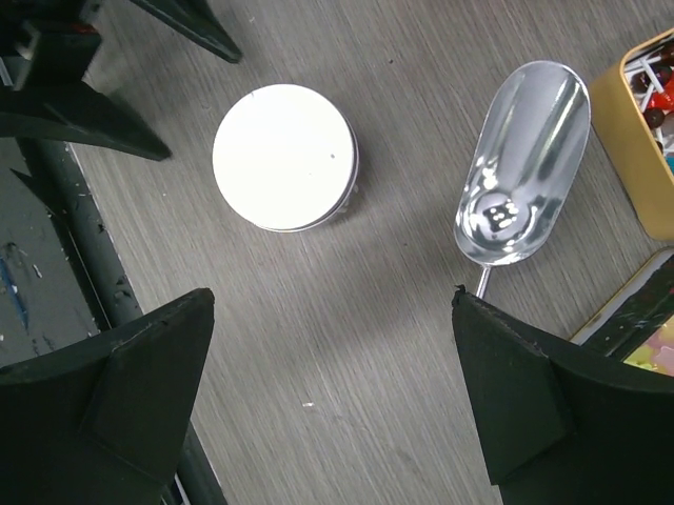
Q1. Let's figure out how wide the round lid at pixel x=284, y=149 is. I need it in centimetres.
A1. 8.1 cm.

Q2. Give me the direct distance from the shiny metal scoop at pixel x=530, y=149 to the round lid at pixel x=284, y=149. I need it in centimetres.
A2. 13.5 cm.

